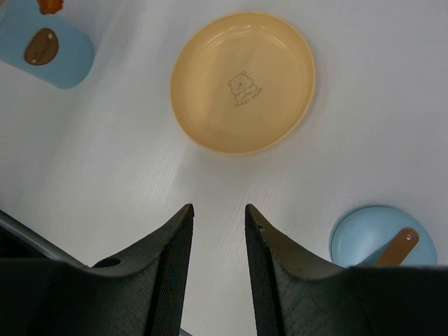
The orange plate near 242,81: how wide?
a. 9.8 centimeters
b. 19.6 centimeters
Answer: b. 19.6 centimeters
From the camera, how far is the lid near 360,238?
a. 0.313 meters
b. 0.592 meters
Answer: a. 0.313 meters
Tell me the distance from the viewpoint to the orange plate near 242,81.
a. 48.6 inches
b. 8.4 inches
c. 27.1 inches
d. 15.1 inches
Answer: d. 15.1 inches
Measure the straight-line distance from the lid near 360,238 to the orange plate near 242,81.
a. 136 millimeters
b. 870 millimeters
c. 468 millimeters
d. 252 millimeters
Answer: d. 252 millimeters
